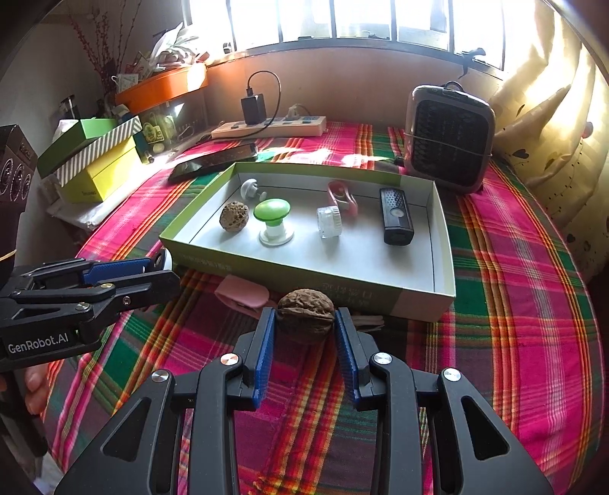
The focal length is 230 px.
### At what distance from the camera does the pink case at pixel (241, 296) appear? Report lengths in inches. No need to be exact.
~6in.

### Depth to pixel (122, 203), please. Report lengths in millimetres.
~330mm.

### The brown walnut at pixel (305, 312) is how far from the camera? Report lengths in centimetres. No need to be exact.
~11cm.

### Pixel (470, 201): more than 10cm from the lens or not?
Yes.

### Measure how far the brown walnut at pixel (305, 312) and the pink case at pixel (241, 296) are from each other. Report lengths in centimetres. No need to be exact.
~6cm.

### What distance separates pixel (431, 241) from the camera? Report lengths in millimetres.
~198mm.

